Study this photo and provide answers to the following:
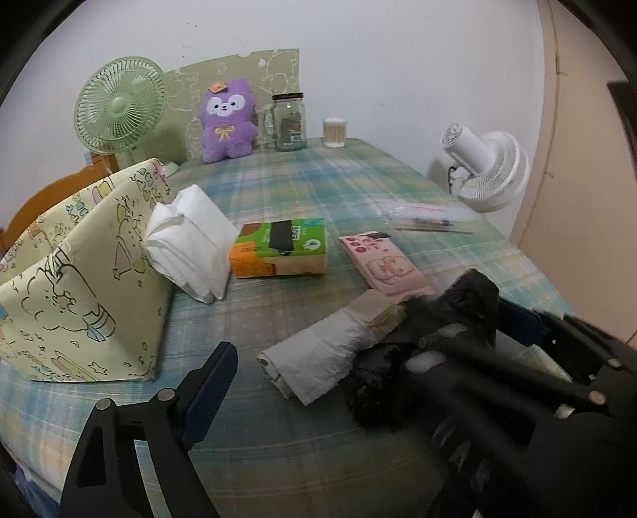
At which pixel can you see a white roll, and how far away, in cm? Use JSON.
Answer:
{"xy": [319, 359], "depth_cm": 11.5}

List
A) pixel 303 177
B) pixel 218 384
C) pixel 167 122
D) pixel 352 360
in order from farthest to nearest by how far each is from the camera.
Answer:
pixel 167 122, pixel 303 177, pixel 352 360, pixel 218 384

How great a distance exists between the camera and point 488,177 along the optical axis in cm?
53.0

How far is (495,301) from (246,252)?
162 millimetres

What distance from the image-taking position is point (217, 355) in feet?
0.301

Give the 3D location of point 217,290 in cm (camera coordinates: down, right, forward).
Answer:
(0.9, -7.3, 16.2)

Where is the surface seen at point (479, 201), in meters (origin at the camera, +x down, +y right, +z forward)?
(-0.220, 0.450, 0.566)

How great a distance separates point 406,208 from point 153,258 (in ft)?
0.722

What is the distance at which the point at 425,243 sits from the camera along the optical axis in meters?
0.218

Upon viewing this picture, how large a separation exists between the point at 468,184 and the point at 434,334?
2.325 feet

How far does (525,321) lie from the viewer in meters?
0.098

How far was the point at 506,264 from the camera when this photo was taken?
7.60 inches

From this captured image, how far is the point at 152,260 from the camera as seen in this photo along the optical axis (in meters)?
0.132

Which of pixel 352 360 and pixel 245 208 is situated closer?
pixel 352 360

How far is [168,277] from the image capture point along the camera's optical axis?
141 millimetres

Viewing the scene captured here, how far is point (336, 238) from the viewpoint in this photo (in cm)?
22.4

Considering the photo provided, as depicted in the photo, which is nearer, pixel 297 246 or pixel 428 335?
pixel 428 335

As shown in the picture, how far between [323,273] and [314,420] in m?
0.106
